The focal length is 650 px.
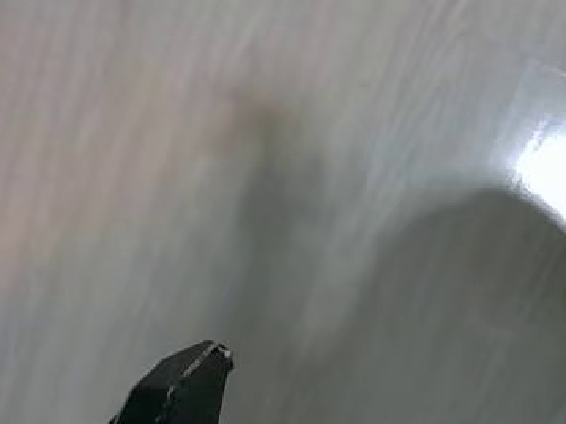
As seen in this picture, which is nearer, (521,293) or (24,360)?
(521,293)

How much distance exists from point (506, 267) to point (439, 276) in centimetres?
6.5

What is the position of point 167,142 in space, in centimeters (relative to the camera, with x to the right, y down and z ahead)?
(-11.4, -6.9, 68.2)

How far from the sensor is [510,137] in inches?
23.02

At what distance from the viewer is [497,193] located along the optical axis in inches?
23.14

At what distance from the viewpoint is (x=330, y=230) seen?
633mm

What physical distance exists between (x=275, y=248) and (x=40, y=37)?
34.9 cm

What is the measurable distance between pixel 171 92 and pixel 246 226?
0.16 meters

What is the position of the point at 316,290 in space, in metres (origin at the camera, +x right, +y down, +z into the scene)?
(0.034, 0.079, 0.639)

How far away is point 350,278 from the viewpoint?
2.061 feet

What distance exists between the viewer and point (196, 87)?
67.8 centimetres

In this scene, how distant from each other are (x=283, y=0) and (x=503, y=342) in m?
0.40

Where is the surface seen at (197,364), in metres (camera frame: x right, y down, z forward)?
(-0.013, 0.023, 0.098)

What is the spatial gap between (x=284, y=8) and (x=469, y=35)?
0.18 metres

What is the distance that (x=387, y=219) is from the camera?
61.7 cm

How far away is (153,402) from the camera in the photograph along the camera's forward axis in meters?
0.09

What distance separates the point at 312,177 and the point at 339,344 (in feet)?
0.55

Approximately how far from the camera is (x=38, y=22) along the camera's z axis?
74.6 cm

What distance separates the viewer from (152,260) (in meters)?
0.69
